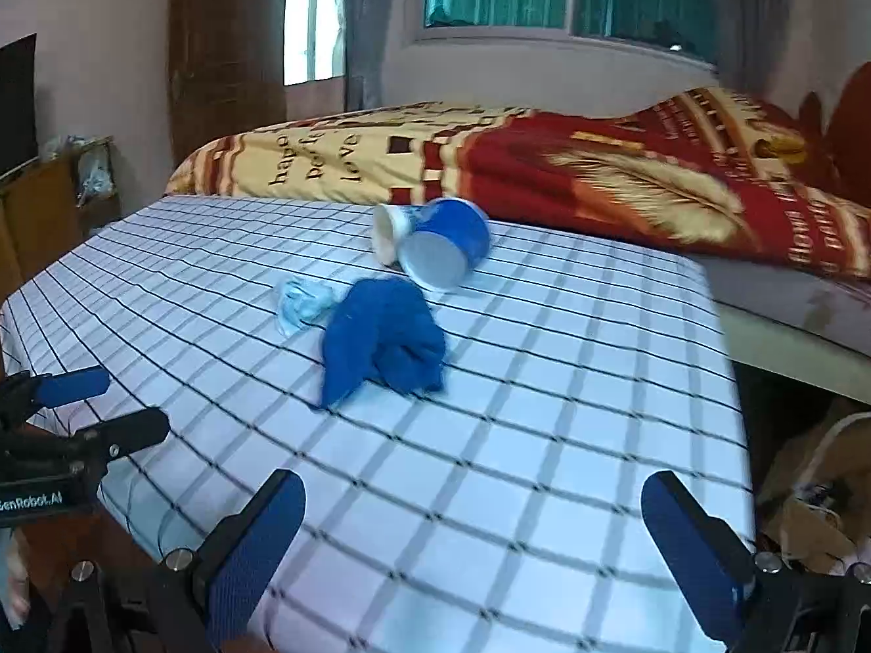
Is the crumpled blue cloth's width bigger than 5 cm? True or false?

true

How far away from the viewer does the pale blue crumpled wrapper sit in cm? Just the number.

32.7

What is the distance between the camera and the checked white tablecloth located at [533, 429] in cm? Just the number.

24.3

